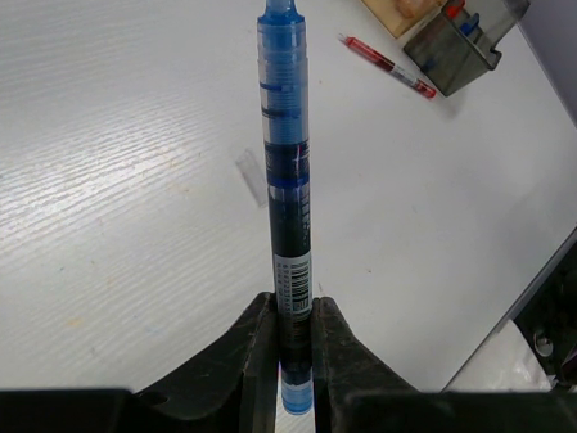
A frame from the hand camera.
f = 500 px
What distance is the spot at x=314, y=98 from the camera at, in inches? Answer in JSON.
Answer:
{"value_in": 18}
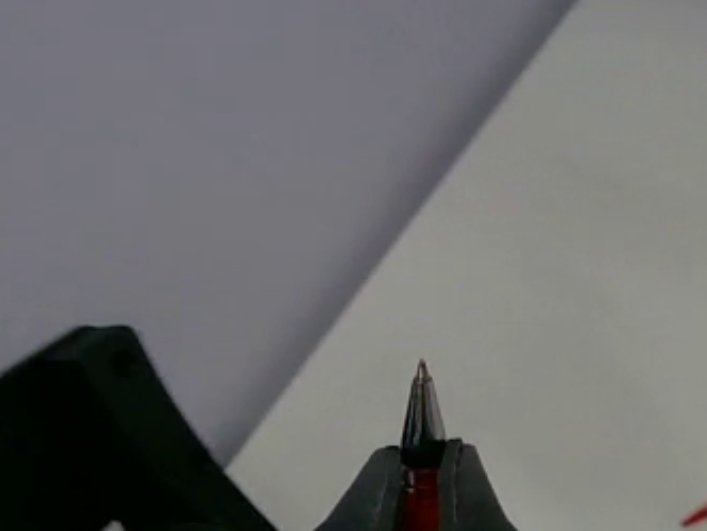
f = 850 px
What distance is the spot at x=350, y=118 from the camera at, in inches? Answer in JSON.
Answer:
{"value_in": 25}
